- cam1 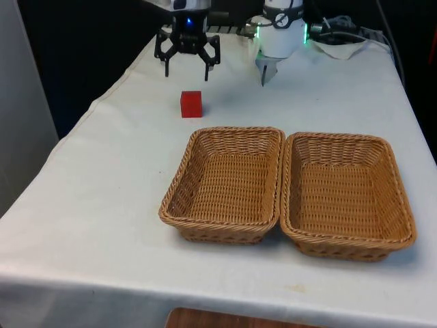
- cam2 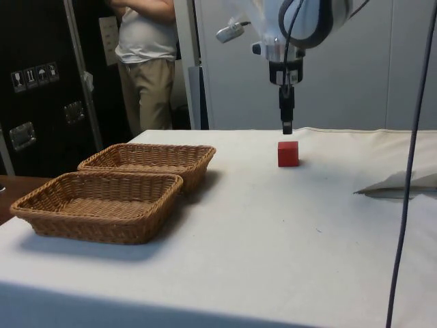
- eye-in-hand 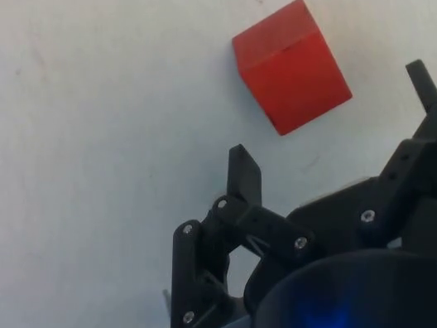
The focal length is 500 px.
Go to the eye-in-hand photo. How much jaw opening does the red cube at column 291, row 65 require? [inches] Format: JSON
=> {"estimate_in": 1.9}
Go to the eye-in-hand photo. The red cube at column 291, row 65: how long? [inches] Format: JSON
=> {"estimate_in": 2.6}
